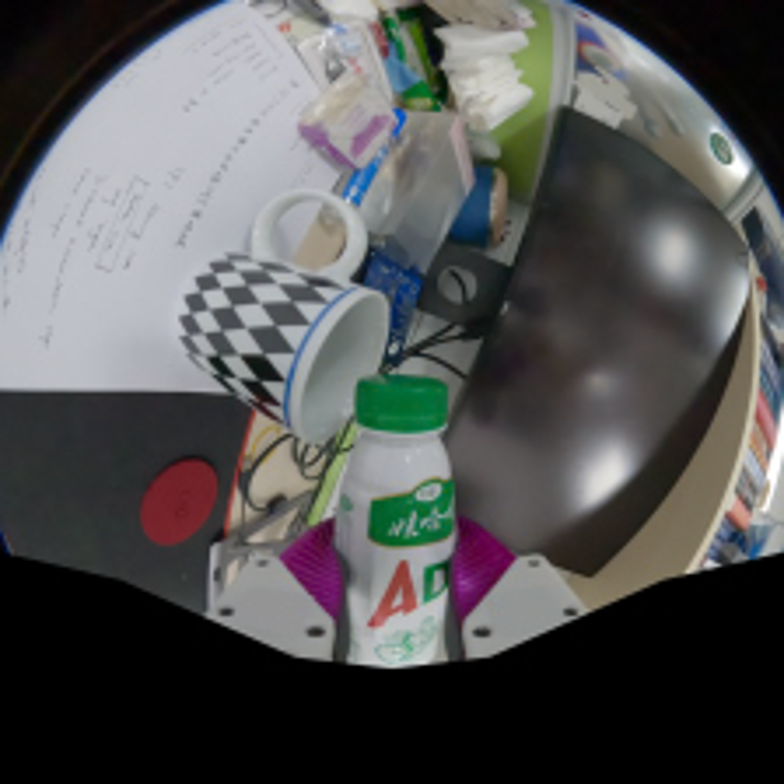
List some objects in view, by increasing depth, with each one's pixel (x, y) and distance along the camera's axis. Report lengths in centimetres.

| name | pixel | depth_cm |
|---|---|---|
| checkered mug | [295, 348] | 10.4 |
| red round coaster | [176, 505] | 18.0 |
| clear plastic box | [421, 187] | 21.4 |
| blue tape roll | [470, 225] | 33.9 |

